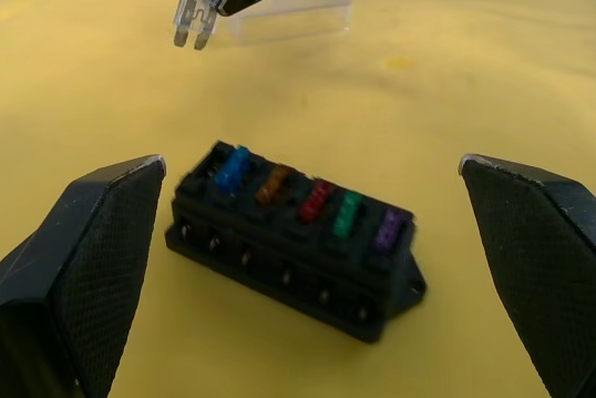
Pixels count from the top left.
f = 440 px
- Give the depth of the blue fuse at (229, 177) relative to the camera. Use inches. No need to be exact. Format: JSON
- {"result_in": 7}
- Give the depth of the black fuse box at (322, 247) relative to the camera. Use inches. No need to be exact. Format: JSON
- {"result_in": 6}
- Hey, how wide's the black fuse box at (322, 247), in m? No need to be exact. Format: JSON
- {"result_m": 0.05}
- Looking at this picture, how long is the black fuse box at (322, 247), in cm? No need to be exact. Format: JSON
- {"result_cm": 10}
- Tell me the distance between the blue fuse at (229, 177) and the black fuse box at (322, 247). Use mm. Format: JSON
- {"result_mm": 44}
